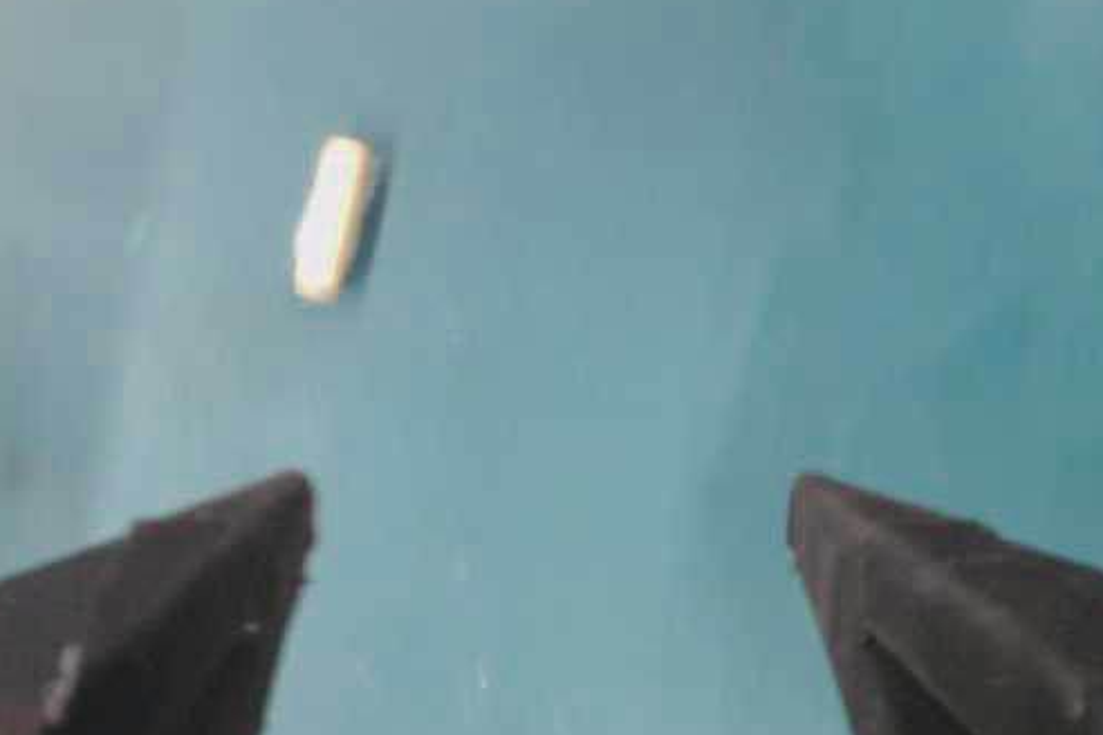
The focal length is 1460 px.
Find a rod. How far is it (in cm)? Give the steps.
Location: (335, 220)
Endpoints: (310, 301), (357, 140)
Apparent size = √((357 − 310)² + (301 − 140)²) = 168 px
Actual size ≈ 2.9 cm
Depth = focal length × actual size ÷ apparent size = 1460 × 2.9 ÷ 168 = 25.2 cm
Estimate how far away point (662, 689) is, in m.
0.261
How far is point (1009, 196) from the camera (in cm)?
26.3
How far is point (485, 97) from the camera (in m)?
0.263
